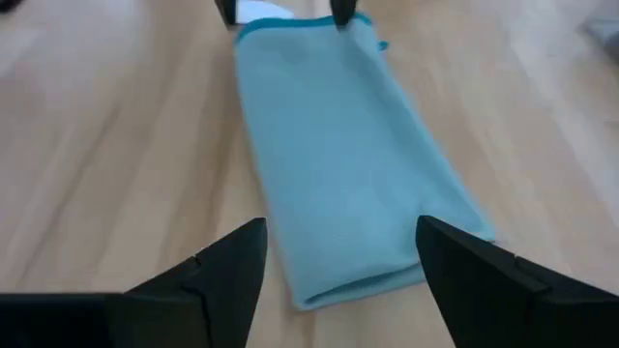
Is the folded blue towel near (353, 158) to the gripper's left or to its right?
Right

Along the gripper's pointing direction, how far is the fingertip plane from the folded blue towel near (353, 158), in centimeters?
Approx. 8 cm

